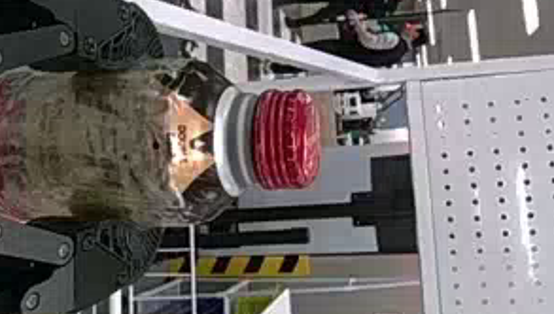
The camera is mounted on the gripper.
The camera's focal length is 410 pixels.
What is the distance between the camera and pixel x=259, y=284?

About 213 cm.

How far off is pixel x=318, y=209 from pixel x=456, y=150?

About 98 cm.

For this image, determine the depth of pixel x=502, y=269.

About 38 cm.

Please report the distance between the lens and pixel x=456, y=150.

About 40 cm.

